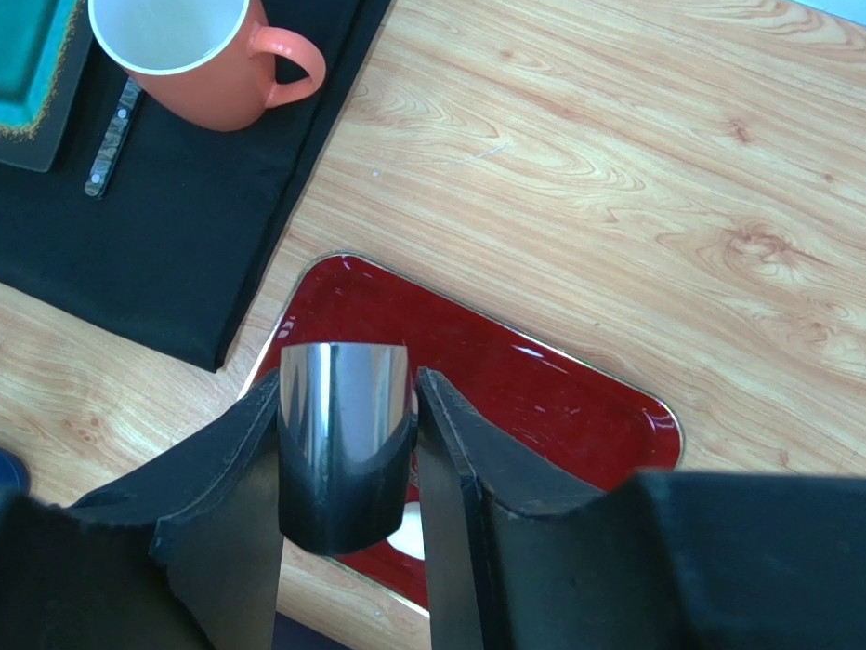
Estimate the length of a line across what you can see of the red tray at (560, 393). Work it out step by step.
Physical span ≈ 23.7 cm
Edge pixels: (282, 315), (679, 430)
Span in the image = √((679 - 282)² + (430 - 315)²) = 413 px
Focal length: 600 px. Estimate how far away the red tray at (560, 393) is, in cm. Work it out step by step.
Depth = focal length × physical span / span in the image = 600 × 23.7 / 413 = 34.4 cm
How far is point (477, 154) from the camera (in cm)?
37.6
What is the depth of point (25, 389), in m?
0.391
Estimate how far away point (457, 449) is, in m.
0.092
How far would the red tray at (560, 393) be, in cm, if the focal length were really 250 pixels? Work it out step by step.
Depth = focal length × physical span / span in the image = 250 × 23.7 / 413 = 14.3 cm
